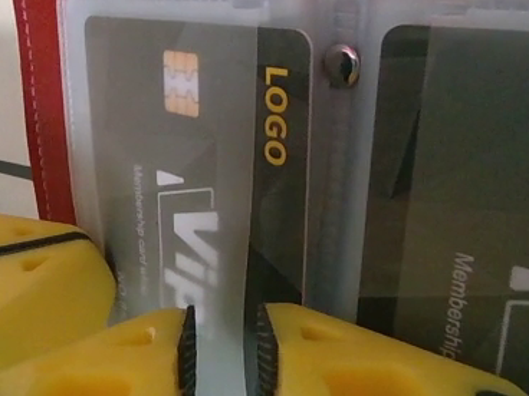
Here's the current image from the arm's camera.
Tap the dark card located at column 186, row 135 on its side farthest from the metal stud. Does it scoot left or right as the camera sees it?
Right

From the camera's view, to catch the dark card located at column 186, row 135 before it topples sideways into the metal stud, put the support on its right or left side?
Right

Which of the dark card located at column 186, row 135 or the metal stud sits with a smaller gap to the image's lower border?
The dark card

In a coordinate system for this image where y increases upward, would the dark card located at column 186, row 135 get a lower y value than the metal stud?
Yes

